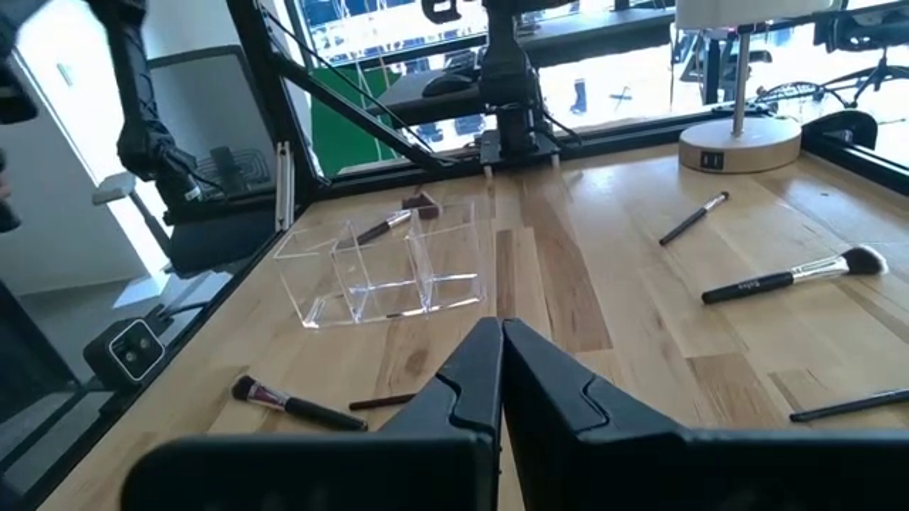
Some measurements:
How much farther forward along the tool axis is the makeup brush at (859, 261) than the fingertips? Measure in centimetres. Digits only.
24.3

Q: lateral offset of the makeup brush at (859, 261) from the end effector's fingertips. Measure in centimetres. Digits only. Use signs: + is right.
+30.4

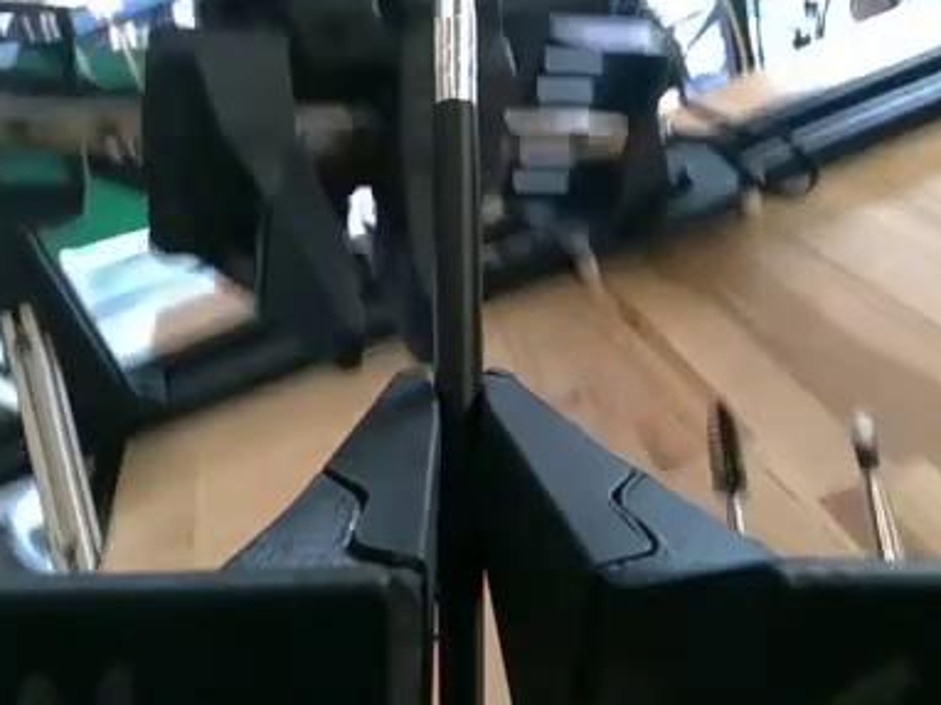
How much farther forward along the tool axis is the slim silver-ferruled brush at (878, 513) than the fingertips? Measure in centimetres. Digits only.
14.1

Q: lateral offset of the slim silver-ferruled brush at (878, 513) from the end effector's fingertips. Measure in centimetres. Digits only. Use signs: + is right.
+16.6

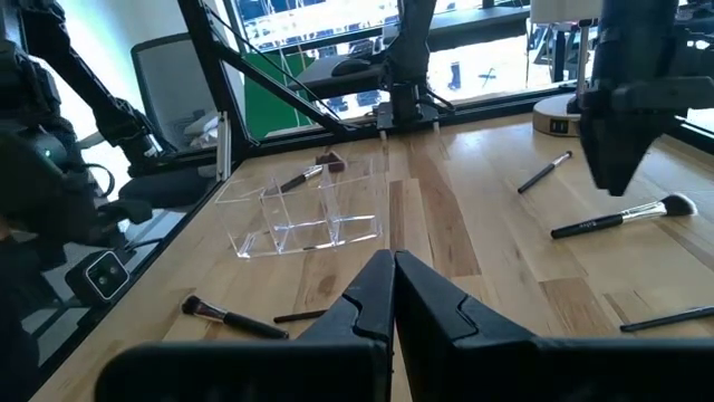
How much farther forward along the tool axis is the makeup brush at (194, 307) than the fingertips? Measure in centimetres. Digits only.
21.0

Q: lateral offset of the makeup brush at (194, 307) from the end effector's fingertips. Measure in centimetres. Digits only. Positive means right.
-18.6

